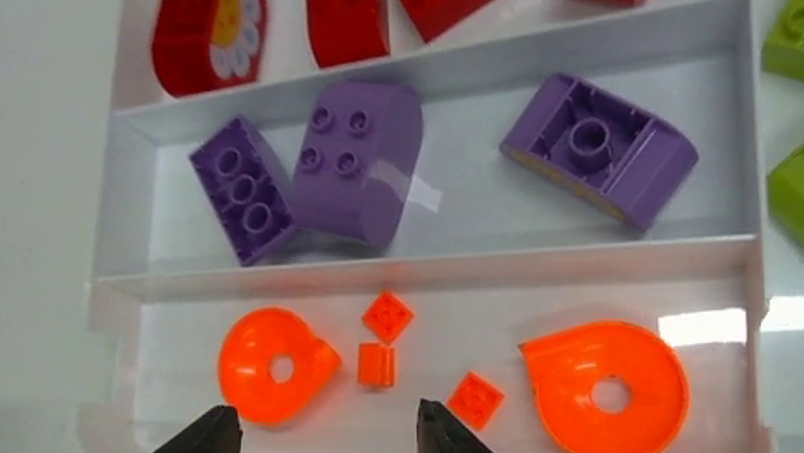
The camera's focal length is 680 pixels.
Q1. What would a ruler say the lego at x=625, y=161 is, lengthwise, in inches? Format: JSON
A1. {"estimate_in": 2.3}

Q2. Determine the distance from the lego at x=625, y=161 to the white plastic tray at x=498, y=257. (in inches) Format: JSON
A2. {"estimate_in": 2.0}

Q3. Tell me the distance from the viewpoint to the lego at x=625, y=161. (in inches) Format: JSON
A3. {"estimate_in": 8.8}

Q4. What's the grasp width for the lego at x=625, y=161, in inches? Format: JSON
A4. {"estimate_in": 1.3}

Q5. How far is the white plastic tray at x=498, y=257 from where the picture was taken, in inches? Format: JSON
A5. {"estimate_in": 9.2}

